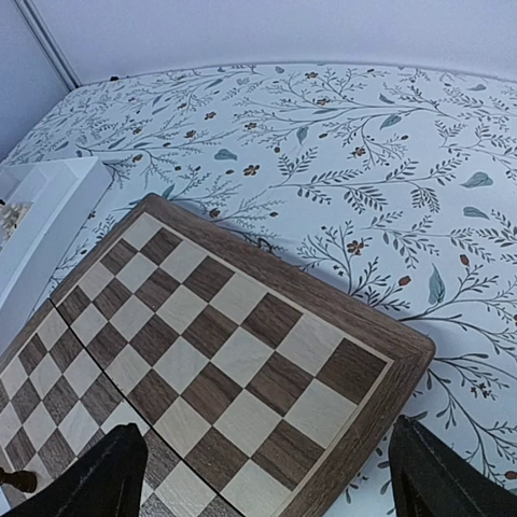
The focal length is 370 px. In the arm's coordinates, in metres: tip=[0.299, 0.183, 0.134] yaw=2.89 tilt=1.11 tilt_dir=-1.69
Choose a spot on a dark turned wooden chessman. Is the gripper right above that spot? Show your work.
Dark turned wooden chessman: pixel (23, 479)
Where the gripper would land: (315, 466)
Offset right in the image ≈ -0.205 m
Offset up in the image ≈ -0.024 m
Image right, in the arm's axes = (cos(yaw), sin(yaw)) = (cos(2.89), sin(2.89)) = (-0.969, 0.249)
Image up, in the arm's axes = (-sin(yaw), cos(yaw)) = (-0.249, -0.969)
Move = offset right × image right + offset up × image up = -0.205 × (-0.969, 0.249) + (-0.024) × (-0.249, -0.969) = (0.205, -0.028) m
Goal = tip + move = (0.299, 0.183) + (0.205, -0.028) = (0.504, 0.155) m
Length of the move = √(0.205² + (-0.028)²) = 0.207 m
Lined up (within 0.02 m)? 0.207 ≥ 0.02, so no
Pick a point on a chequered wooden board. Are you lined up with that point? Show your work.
Chequered wooden board: pixel (242, 388)
Where the gripper would land: (315, 466)
Offset right in the image ≈ -0.041 m
Offset up in the image ≈ 0.050 m
Image right, in the arm's axes = (cos(yaw), sin(yaw)) = (cos(2.89), sin(2.89)) = (-0.969, 0.249)
Image up, in the arm's axes = (-sin(yaw), cos(yaw)) = (-0.249, -0.969)
Move = offset right × image right + offset up × image up = -0.041 × (-0.969, 0.249) + 0.050 × (-0.249, -0.969) = (0.027, -0.059) m
Goal = tip + move = (0.299, 0.183) + (0.027, -0.059) = (0.326, 0.124) m
Length of the move = √(0.027² + (-0.059)²) = 0.065 m
Lined up (within 0.02 m)? 0.065 ≥ 0.02, so no
